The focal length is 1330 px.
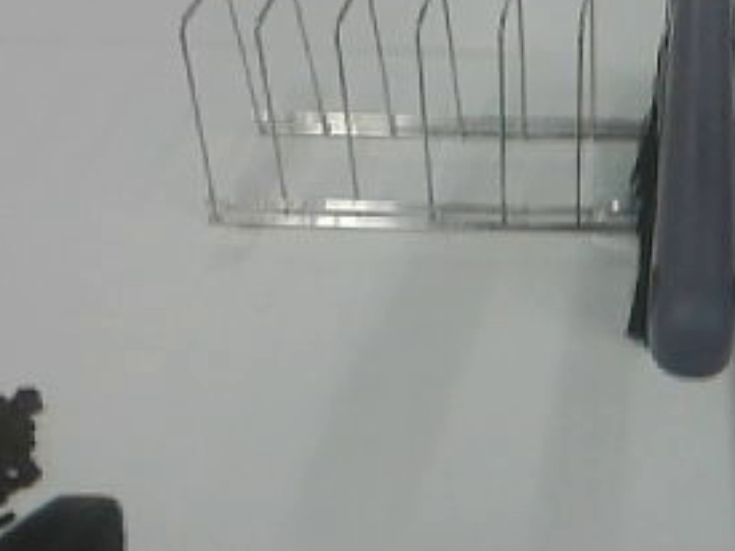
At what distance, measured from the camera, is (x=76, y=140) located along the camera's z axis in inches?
30.46

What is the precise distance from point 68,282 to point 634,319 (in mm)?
274

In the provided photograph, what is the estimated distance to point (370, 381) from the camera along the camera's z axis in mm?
597

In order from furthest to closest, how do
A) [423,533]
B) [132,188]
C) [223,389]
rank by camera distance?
[132,188], [223,389], [423,533]

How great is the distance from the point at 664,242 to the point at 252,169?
34.5 cm

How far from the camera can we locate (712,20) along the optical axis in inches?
21.89

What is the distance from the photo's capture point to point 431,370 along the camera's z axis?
0.60m

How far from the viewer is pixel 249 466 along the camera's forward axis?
1.849ft

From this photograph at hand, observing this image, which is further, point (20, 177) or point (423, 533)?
point (20, 177)

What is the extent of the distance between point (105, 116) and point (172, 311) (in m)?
0.19

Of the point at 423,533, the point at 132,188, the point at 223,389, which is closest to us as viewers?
the point at 423,533

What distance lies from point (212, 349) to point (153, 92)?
240 mm

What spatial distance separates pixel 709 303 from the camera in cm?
41.0

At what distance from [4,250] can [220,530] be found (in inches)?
9.09

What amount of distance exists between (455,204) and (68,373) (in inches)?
8.13

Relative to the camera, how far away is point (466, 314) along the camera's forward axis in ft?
2.05

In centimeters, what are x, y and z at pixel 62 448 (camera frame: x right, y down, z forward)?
(-12.5, 7.1, 58.3)

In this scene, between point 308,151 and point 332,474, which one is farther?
point 308,151

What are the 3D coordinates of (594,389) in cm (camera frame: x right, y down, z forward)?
(9.9, 5.0, 57.7)

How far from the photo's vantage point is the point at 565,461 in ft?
1.79

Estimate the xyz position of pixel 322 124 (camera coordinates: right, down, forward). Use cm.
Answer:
(-2.5, -8.6, 76.5)

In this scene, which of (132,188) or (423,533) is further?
(132,188)

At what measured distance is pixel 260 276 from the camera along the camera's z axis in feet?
2.17
